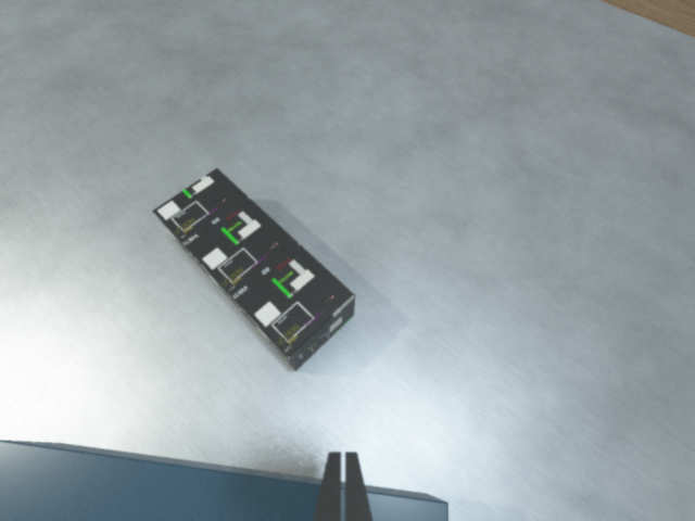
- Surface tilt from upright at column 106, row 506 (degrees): 90 degrees
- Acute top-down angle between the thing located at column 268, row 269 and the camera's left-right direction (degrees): 45 degrees
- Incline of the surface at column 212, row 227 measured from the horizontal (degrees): 0 degrees
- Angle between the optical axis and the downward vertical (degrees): 27 degrees
